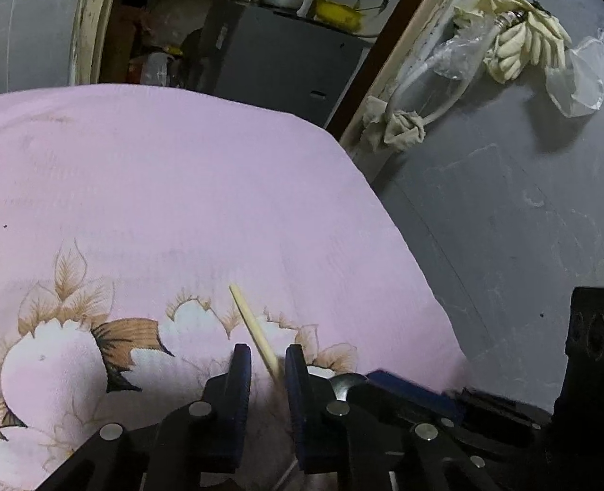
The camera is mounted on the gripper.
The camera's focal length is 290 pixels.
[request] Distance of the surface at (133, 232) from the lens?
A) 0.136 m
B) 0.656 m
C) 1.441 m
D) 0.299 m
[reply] A)
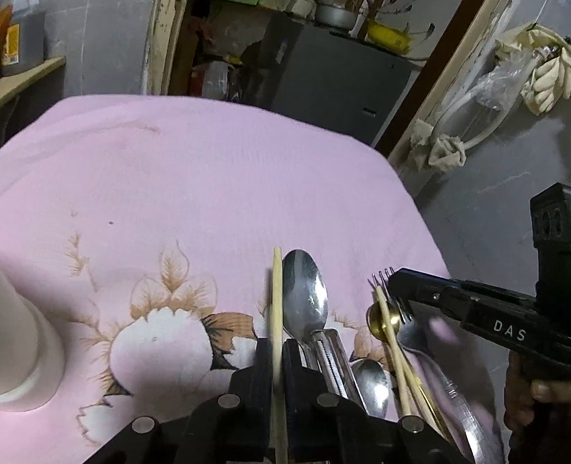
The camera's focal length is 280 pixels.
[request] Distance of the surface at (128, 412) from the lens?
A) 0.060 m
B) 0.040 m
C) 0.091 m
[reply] C)
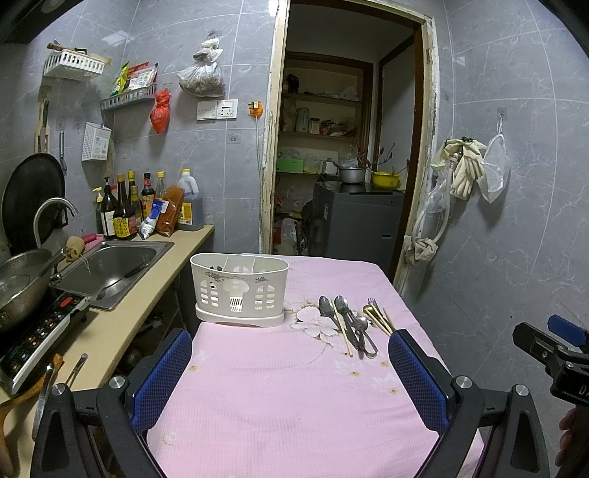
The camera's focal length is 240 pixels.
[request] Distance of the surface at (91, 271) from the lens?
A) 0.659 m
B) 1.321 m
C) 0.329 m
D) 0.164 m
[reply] A)
